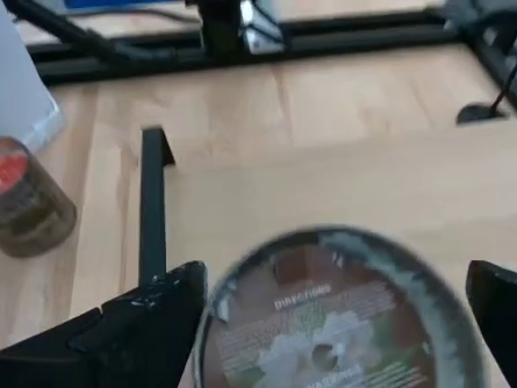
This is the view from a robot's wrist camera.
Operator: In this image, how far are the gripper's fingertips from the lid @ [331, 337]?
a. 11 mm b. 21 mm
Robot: b.
